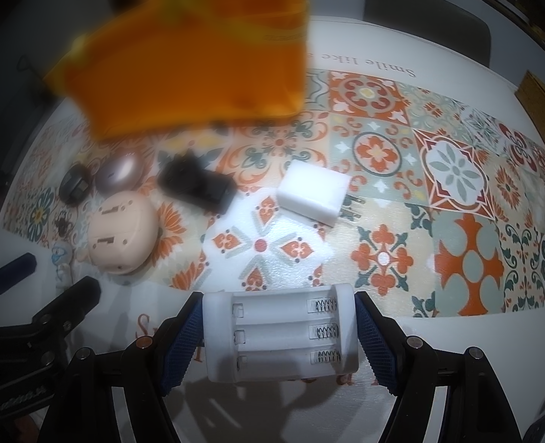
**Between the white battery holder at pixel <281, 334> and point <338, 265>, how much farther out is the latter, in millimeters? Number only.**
57

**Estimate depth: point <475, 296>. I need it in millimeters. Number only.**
133

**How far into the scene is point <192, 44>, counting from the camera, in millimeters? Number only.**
141

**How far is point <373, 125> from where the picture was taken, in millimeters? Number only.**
210

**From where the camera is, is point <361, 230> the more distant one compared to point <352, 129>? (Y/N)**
N

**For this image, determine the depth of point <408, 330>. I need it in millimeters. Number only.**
134

